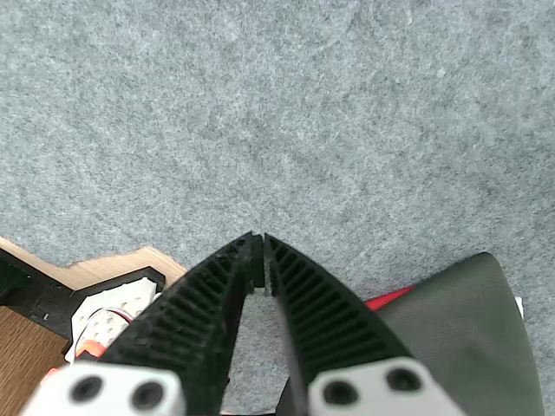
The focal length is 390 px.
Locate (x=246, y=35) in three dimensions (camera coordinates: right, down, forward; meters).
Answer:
(-0.014, -0.086, 0.204)

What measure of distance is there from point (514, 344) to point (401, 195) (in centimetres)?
12.2

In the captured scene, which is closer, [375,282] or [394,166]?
[394,166]

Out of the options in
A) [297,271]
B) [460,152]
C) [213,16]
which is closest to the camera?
[297,271]

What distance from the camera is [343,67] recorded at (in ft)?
0.69

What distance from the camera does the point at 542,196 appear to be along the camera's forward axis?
0.777ft

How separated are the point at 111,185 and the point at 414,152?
0.18 metres

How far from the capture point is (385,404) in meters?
0.07

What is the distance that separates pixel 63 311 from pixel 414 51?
0.911 ft

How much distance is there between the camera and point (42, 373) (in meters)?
0.28

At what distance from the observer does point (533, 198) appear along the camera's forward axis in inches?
9.37

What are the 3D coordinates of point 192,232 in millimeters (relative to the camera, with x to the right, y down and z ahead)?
(-51, 20, 252)

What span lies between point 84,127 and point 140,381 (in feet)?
0.62

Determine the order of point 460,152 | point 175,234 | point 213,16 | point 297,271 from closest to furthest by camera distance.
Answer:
point 297,271 < point 213,16 < point 460,152 < point 175,234

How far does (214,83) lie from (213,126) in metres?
0.02

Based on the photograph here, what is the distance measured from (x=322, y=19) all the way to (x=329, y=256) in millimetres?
141

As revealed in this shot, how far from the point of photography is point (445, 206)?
0.24 metres

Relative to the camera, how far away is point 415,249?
255mm

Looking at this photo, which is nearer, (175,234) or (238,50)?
(238,50)

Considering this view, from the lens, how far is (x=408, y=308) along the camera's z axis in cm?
25.5

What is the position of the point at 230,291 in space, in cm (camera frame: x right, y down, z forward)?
(-1.2, 2.5, 10.9)

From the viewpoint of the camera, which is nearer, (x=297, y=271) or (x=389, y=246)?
(x=297, y=271)

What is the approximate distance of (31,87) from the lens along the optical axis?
0.712 feet
